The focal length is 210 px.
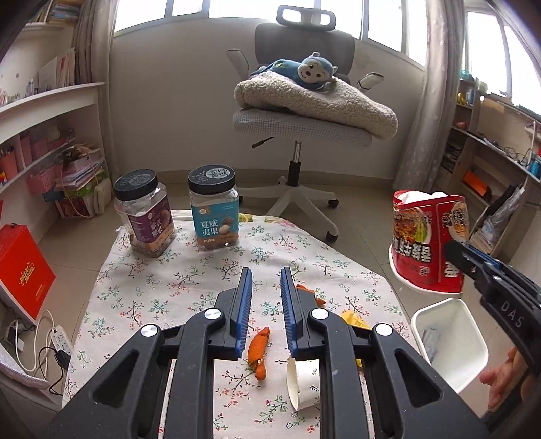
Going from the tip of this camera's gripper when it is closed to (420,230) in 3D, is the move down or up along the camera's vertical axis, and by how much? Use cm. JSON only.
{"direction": "up", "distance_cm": 2.9}

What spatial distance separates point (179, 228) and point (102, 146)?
39.36 inches

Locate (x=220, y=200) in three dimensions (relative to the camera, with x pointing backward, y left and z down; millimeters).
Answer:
(-378, 85, -42)

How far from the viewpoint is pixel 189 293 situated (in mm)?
346

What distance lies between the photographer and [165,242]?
42.4 cm

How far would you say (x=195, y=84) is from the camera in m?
0.93

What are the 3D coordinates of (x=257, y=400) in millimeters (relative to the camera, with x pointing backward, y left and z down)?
(-208, 12, 242)

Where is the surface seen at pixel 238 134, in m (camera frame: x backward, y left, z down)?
(-1.153, 0.167, -0.530)

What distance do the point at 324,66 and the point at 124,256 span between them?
2.556 ft

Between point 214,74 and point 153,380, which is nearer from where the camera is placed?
point 153,380

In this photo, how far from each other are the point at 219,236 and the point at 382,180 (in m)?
1.46

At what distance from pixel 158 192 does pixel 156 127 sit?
942mm

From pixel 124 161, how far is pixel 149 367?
1.44 m

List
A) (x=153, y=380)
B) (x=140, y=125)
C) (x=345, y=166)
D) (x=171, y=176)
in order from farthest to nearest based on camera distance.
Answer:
1. (x=345, y=166)
2. (x=171, y=176)
3. (x=140, y=125)
4. (x=153, y=380)

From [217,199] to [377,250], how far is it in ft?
2.67

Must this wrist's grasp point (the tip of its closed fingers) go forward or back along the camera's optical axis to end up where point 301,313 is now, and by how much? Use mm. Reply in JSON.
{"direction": "back", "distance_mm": 49}

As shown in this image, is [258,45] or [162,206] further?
[258,45]

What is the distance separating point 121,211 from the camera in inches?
13.31

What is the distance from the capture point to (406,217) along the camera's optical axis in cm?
15.9

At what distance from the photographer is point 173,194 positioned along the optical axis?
1156 millimetres

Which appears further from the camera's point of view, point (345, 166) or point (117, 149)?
point (345, 166)

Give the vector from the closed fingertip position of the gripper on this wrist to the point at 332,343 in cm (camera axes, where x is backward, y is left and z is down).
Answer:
(7.1, -2.3, 0.6)

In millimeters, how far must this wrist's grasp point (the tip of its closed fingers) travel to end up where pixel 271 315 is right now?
232

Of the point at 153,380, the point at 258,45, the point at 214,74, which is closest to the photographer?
the point at 153,380

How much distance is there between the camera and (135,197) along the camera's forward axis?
0.32m

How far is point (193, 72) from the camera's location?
88.1cm

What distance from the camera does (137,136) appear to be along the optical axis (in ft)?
3.35
